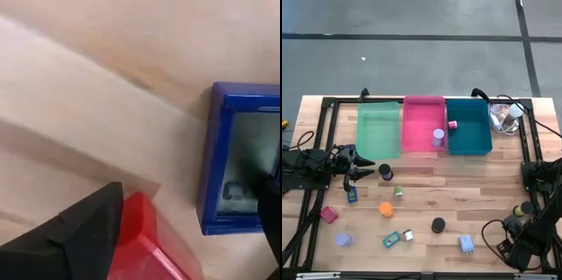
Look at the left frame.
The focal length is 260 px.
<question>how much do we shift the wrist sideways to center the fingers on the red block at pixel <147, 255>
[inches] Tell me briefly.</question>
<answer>For the red block at pixel <147, 255>: 0.8 inches left.</answer>
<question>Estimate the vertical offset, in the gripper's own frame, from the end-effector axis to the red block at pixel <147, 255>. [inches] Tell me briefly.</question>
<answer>About 0.8 inches down.</answer>
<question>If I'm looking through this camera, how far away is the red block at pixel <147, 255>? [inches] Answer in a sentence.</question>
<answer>It's 4.0 inches away.</answer>
